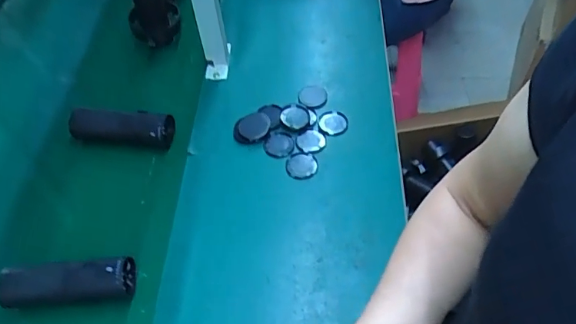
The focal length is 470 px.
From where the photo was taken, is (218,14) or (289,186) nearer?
(289,186)

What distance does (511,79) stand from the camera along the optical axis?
1970 mm

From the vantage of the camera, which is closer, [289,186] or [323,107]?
[289,186]

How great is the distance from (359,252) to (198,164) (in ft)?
0.989

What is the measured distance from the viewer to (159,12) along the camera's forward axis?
0.918m

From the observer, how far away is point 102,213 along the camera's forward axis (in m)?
1.393

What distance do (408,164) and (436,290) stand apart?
33.87 inches

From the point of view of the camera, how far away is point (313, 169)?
735 mm

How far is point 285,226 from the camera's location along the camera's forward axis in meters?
0.675

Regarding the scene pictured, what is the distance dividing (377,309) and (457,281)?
0.244ft

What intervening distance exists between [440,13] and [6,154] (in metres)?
1.244

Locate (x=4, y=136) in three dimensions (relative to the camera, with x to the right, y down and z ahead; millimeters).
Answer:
(-690, -63, 1155)

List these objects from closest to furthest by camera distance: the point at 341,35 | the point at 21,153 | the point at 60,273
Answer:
the point at 60,273, the point at 341,35, the point at 21,153

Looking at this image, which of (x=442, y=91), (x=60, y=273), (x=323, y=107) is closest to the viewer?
(x=60, y=273)

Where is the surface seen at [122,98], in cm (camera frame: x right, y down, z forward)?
(-36.1, -13.8, 103.0)

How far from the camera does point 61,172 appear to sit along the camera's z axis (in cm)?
127.1

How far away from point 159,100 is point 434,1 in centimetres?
76.2

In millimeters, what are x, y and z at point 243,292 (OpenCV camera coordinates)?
(-61, 179, 641)

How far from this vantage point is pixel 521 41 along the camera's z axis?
2.125 metres

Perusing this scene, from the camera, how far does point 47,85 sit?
124.9 centimetres

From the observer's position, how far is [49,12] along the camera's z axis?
3.555 ft

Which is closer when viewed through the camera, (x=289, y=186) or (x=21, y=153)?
(x=289, y=186)

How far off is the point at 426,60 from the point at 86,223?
1289 millimetres
